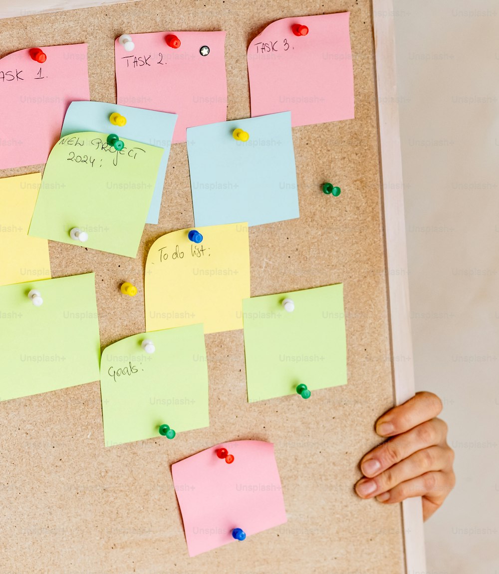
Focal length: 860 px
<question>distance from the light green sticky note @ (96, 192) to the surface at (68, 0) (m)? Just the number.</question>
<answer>0.128</answer>
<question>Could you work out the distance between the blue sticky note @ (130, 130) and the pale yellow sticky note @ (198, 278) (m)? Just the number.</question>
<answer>0.115</answer>
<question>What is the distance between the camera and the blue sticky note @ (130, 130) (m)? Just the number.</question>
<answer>0.593</answer>
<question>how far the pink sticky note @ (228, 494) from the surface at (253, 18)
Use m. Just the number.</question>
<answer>0.349</answer>
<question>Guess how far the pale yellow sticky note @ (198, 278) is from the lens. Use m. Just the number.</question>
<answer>0.623</answer>
